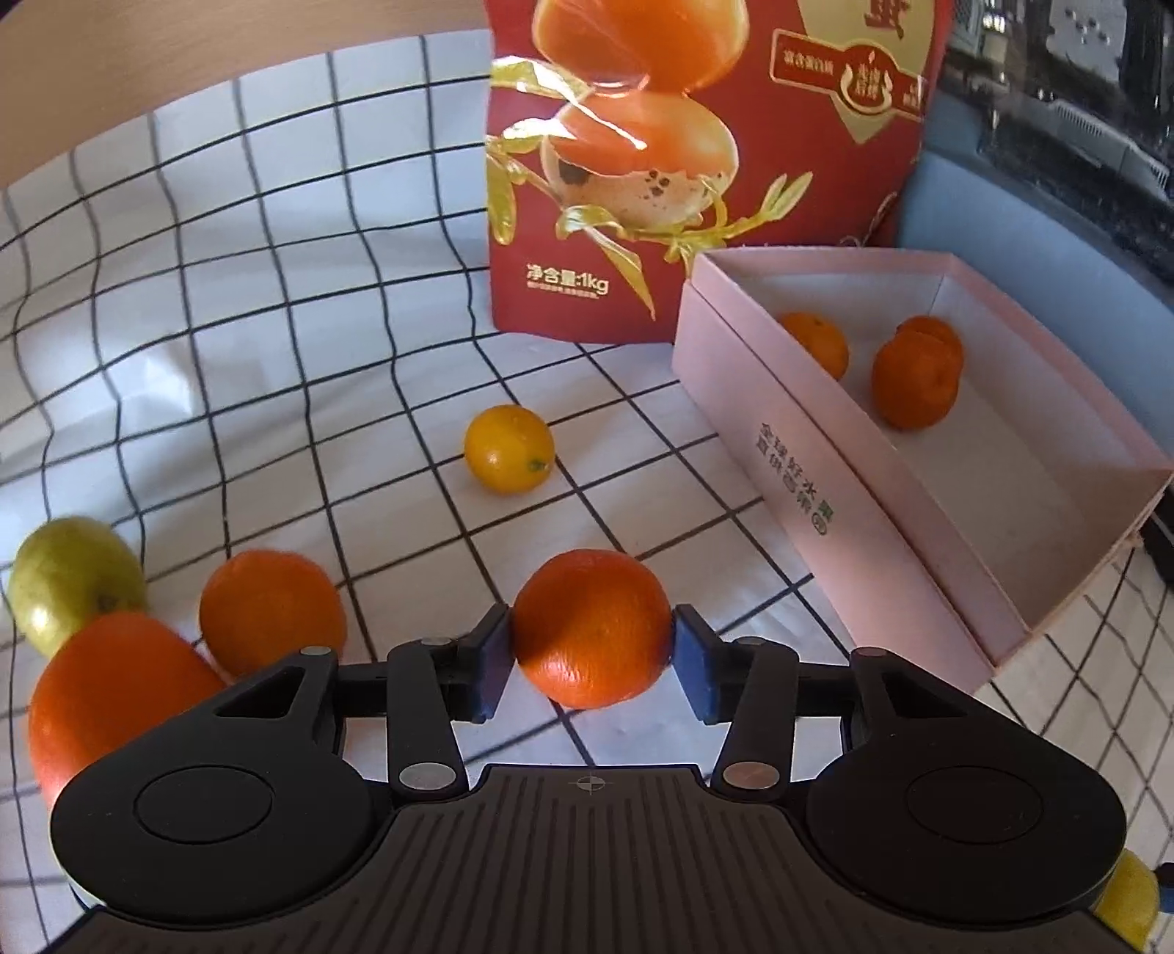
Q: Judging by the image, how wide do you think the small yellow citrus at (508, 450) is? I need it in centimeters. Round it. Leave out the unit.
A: 3
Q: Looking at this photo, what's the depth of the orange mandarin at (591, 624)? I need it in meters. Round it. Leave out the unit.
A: 0.13
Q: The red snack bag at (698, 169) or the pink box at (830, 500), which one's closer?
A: pink box
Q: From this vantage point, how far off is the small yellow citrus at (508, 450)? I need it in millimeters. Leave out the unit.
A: 197
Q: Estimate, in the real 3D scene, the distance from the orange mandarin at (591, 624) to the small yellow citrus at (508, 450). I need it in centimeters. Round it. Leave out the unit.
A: 9
